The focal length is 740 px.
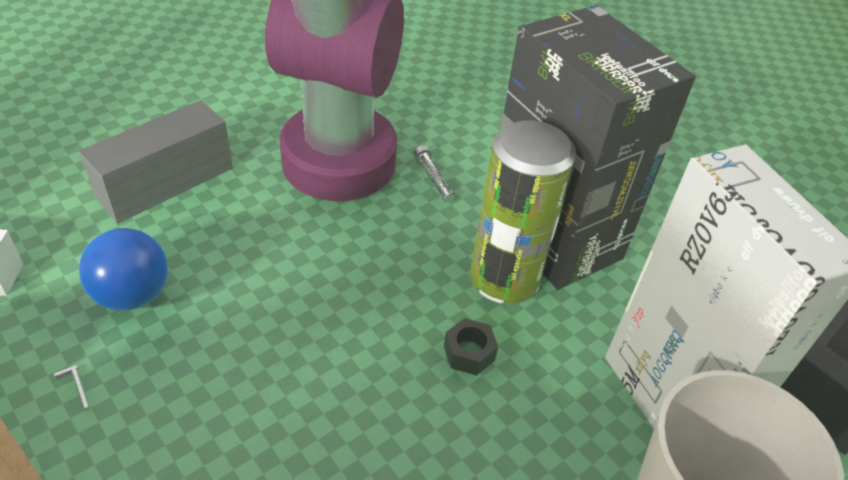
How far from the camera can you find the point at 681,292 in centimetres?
42.1

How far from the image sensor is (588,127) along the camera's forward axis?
1.516 feet

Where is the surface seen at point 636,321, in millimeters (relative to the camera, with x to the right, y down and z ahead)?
(135, 52, 470)

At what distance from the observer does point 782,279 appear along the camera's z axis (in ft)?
1.140

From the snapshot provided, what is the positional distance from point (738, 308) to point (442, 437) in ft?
0.641

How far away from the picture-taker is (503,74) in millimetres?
753

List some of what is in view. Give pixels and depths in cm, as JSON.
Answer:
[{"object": "hex key", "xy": [77, 384], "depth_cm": 47.1}, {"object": "nut", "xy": [476, 336], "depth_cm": 51.4}]

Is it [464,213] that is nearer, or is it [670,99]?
[670,99]

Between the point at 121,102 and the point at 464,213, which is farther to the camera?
the point at 121,102

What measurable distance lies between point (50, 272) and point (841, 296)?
50.5 cm

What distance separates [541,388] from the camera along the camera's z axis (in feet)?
1.633

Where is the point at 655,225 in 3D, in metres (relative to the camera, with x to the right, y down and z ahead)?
(0.193, -0.012, 0.615)

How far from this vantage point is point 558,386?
0.500 meters

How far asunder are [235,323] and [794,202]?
358 millimetres

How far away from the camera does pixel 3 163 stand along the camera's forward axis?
2.006 feet

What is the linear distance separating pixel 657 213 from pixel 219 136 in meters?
0.369

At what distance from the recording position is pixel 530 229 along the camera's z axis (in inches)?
19.05

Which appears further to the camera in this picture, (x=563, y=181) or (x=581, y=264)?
(x=581, y=264)
